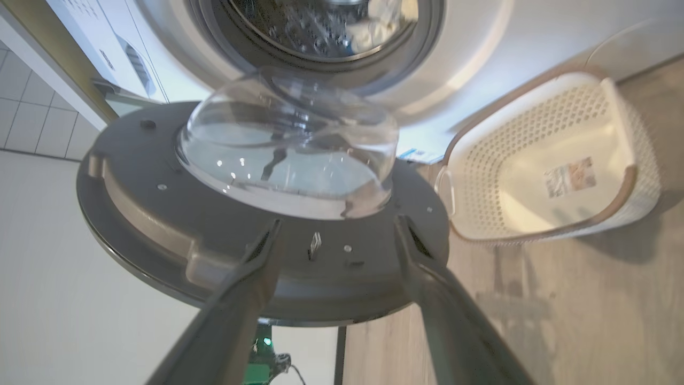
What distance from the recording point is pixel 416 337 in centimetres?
79.6

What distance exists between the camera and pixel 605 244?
1.362 feet

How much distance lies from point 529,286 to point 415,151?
382 millimetres

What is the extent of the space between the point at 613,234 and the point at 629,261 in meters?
0.046

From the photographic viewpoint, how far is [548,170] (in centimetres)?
52.0

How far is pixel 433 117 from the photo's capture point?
20.55 inches

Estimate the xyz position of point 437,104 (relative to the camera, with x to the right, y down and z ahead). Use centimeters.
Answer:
(18.1, -16.2, 47.8)

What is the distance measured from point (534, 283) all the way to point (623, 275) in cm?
14.9

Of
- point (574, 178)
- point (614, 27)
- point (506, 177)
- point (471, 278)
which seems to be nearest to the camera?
point (614, 27)

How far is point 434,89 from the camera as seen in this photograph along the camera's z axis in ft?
1.465

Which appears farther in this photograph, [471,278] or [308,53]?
[471,278]

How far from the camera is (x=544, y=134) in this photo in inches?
18.16

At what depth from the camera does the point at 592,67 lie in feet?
1.063

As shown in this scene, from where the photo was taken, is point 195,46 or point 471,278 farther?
point 471,278

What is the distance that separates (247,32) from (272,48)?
48 millimetres

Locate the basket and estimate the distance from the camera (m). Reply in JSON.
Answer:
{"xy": [480, 182], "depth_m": 0.552}

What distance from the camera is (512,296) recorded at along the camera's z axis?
55.0cm

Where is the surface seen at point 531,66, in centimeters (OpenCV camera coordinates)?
(26.5, -17.3, 34.8)
